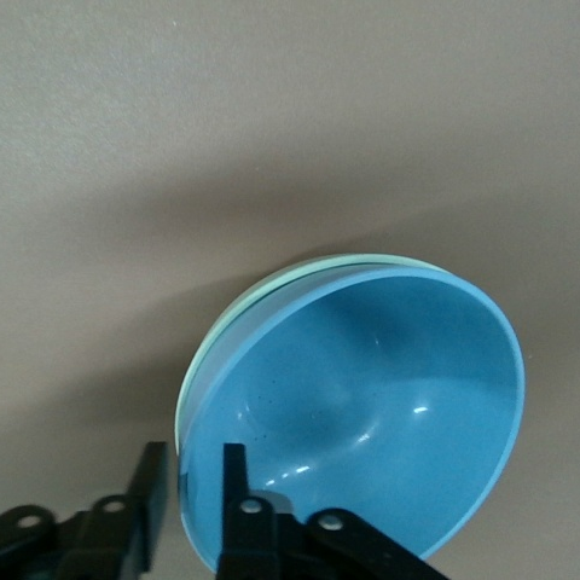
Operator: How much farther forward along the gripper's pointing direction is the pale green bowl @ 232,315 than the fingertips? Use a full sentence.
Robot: Along the tool axis, the pale green bowl @ 232,315 sits beyond the tool tip by 0.8 inches.
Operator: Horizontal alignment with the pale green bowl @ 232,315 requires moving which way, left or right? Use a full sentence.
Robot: The pale green bowl @ 232,315 is positioned to the gripper's right.
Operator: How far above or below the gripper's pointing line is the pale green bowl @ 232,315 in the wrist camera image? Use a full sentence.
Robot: On the wrist cam picture, the pale green bowl @ 232,315 is away from where the fingers aim, vertically, by 2.1 inches up.
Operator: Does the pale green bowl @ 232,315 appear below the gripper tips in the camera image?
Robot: No.
